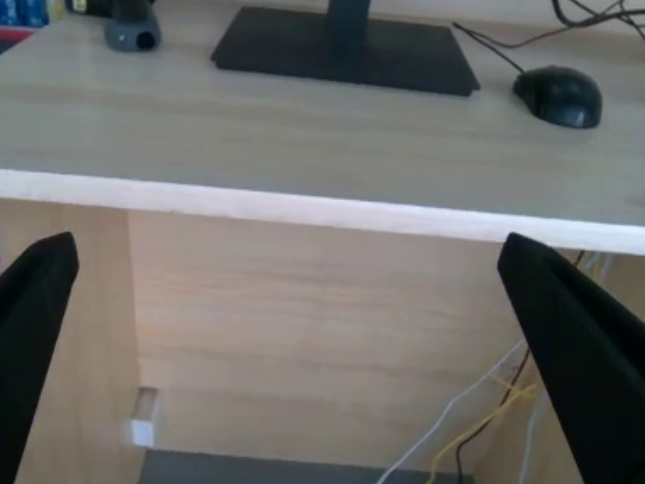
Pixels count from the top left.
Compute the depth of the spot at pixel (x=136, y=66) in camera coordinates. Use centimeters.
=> 45.8cm
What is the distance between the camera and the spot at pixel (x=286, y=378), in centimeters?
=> 107.3cm
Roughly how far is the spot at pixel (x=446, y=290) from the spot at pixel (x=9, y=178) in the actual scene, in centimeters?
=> 78.5cm
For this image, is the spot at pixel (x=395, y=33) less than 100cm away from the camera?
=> yes
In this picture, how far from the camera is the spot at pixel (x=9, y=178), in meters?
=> 0.283m
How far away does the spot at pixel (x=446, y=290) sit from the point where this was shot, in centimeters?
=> 96.2cm
